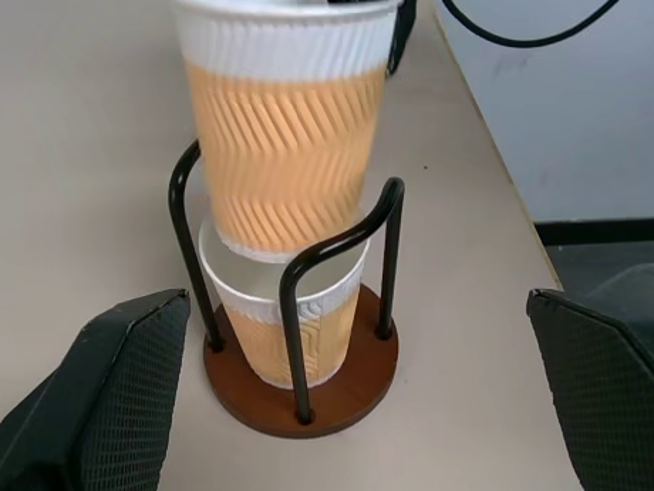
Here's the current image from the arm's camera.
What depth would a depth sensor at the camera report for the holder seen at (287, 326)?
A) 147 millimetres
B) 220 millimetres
B
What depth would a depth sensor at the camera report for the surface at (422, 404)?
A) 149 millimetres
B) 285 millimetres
B
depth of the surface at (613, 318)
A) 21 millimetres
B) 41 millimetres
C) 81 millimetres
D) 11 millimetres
C
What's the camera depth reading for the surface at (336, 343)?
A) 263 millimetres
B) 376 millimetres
A
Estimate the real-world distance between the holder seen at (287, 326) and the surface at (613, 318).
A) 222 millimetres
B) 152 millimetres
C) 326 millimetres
B
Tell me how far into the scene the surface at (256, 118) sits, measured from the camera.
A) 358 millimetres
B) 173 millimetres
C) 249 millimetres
B
